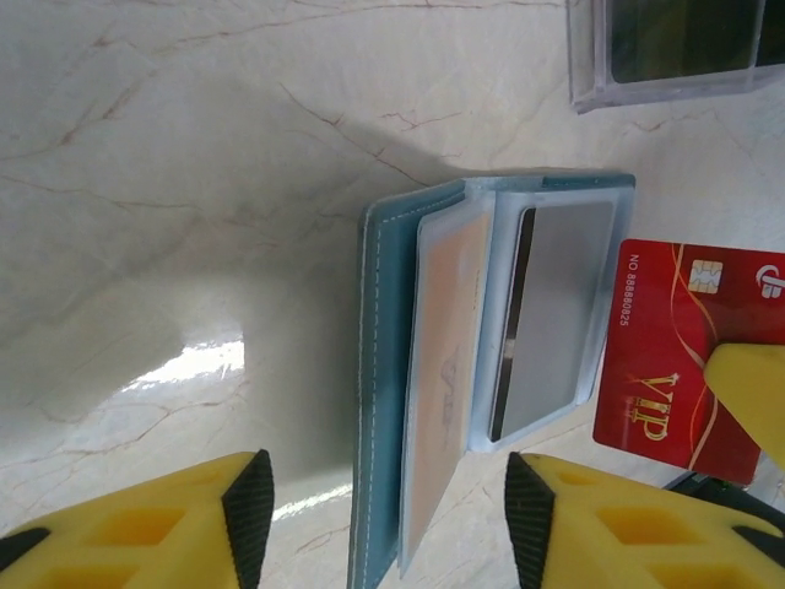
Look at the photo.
**Question:** Spin the picture half a turn in its own plane. Which side of the tan credit card at x=454, y=258 is the red credit card at x=685, y=300 on then, right or left?
**Answer:** Left.

**Question:** Seen by the camera, which item is not farther left, the tan credit card at x=454, y=258 or the red credit card at x=685, y=300?
**Answer:** The red credit card.

